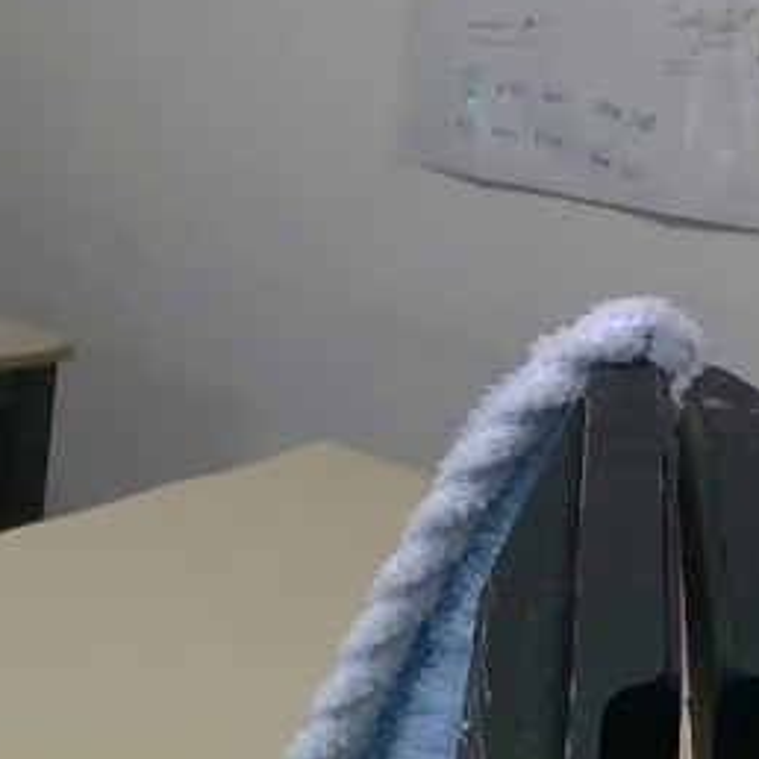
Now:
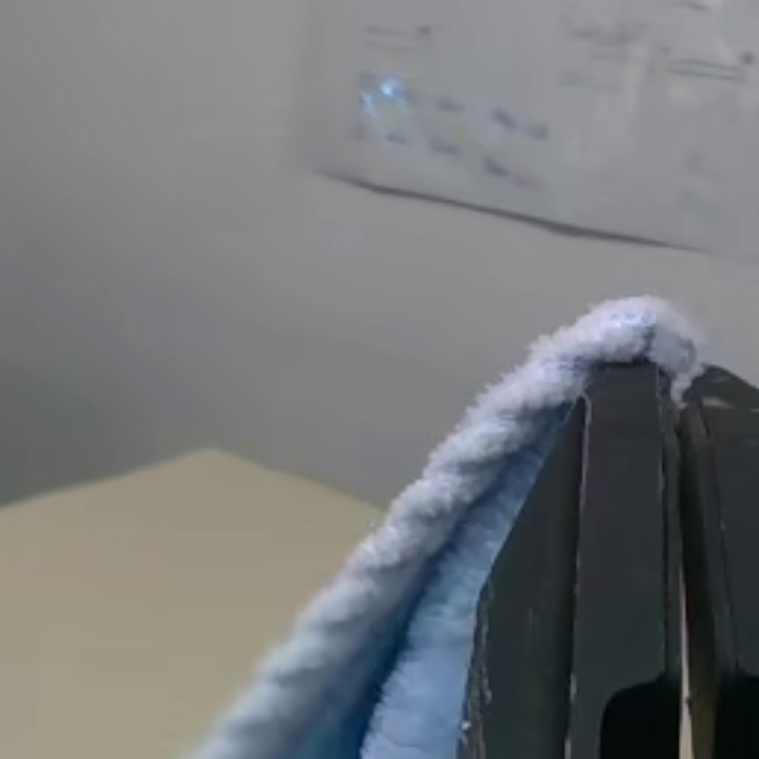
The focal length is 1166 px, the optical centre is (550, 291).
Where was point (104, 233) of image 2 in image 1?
[214, 230]
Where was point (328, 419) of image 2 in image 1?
[435, 412]
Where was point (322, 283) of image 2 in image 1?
[428, 277]
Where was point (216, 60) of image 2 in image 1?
[322, 57]
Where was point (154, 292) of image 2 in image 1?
[263, 288]
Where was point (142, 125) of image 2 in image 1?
[250, 123]
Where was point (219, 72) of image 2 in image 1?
[325, 69]
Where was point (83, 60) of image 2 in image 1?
[193, 60]
